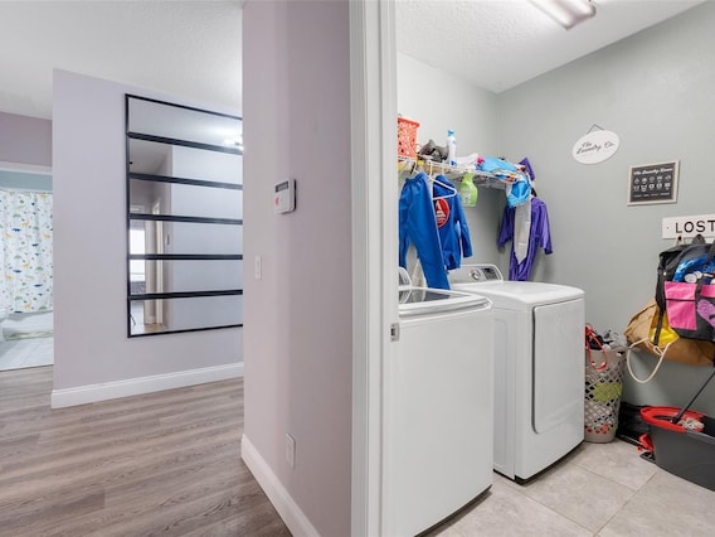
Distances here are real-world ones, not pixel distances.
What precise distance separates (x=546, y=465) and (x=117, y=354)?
3035 millimetres

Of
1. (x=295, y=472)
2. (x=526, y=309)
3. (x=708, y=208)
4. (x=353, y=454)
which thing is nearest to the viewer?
(x=353, y=454)

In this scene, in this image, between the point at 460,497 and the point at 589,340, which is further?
the point at 589,340

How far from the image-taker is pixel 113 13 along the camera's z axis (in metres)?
1.94

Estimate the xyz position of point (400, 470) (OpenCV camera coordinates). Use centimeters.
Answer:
(15, 72, 126)

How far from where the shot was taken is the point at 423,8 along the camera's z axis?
196 cm

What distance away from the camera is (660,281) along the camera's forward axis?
2031 mm

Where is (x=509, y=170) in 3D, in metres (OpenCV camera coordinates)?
(1.08, -0.70, 2.54)

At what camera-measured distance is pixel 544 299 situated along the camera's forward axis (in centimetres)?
173

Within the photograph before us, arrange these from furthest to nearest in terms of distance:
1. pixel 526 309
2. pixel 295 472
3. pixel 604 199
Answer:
pixel 604 199 → pixel 526 309 → pixel 295 472

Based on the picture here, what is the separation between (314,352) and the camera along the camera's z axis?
125cm

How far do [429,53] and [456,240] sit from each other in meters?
1.31

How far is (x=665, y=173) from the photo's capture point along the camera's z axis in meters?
2.17

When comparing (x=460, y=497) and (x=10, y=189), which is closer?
(x=460, y=497)

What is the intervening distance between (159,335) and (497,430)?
265 centimetres

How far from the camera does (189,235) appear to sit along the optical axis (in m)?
3.12

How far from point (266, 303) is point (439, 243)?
39.9 inches

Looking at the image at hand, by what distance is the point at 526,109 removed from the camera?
280 cm

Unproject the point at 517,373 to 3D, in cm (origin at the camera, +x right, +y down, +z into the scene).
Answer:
(75, 49, 167)

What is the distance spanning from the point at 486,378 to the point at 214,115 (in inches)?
123

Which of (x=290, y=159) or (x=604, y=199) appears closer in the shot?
(x=290, y=159)

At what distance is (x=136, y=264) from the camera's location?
2835 millimetres

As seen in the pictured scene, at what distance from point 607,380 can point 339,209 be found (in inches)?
78.8
